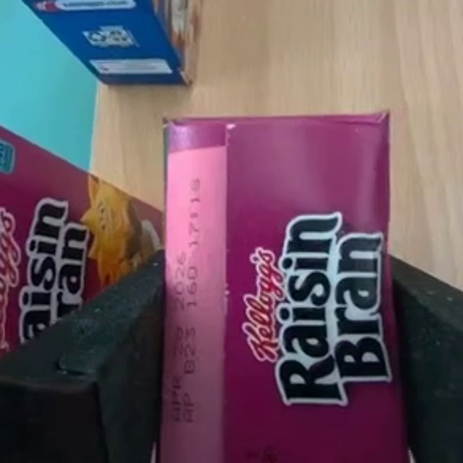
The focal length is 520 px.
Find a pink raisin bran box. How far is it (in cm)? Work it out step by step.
Pixel: (281, 392)
Endpoints: (167, 288), (389, 288)
Span in pixels = 389 - 167 = 222 px
Physical span: about 3.6 cm
Distance from the camera = focal length * physical span / span in pixels = 520 * 3.6 / 222 = 8.4 cm
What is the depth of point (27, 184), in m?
0.120
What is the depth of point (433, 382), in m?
0.076
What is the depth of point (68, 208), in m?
0.137
